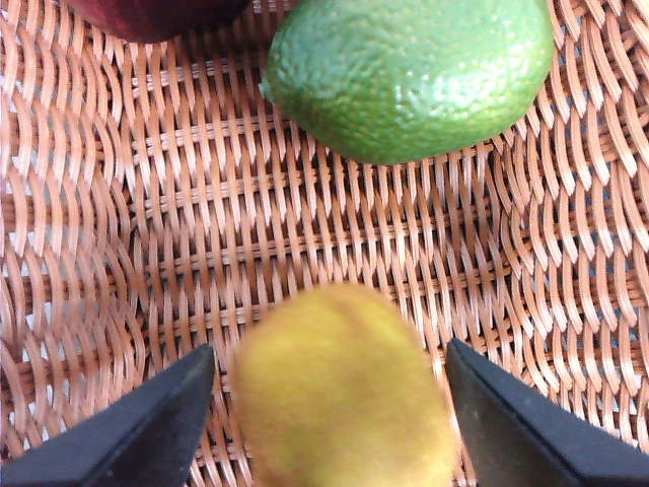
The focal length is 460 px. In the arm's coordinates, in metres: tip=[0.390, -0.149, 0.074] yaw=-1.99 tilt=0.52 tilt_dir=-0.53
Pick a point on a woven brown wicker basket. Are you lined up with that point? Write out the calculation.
Woven brown wicker basket: at (169, 208)
Where the gripper would land: (335, 354)
Gap right in the image ≈ -0.056 m
Gap up in the image ≈ 0.049 m
Image right, in the arm's axes = (cos(yaw), sin(yaw)) = (cos(-1.99), sin(-1.99)) = (-0.407, -0.913)
Image up, in the arm's axes = (-sin(yaw), cos(yaw)) = (0.913, -0.407)
Move = gap right × image right + gap up × image up = -0.056 × (-0.407, -0.913) + 0.049 × (0.913, -0.407) = (0.068, 0.031) m
New position = tip + move = (0.390, -0.149) + (0.068, 0.031) = (0.458, -0.118) m
Length of the move = √(0.068² + 0.031²) = 0.075 m
Lined up (within 0.02 m)? 0.075 ≥ 0.02, so no
